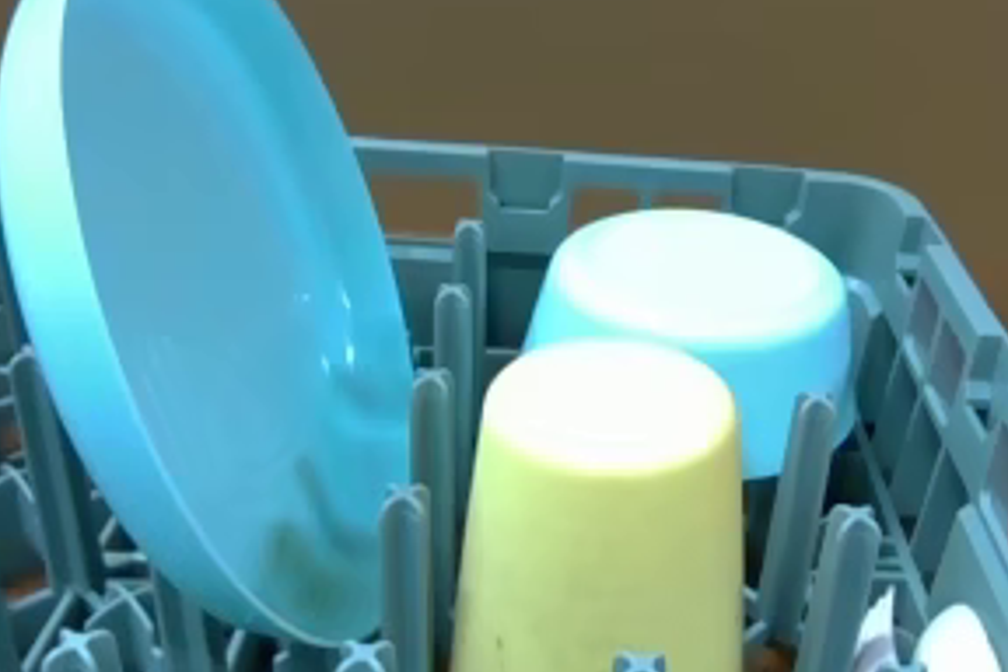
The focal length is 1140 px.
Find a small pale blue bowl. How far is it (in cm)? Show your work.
Position in the image: (701, 285)
Edges: (569, 238), (849, 403)
Size in pixels = sqrt((849 - 569)^2 + (403 - 238)^2) = 325 px
Real size ≈ 10.4 cm
Depth = focal length * real size / size in pixels = 1140 * 10.4 / 325 = 36.5 cm
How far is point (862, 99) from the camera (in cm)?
57.9
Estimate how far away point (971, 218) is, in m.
0.617
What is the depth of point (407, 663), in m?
0.261
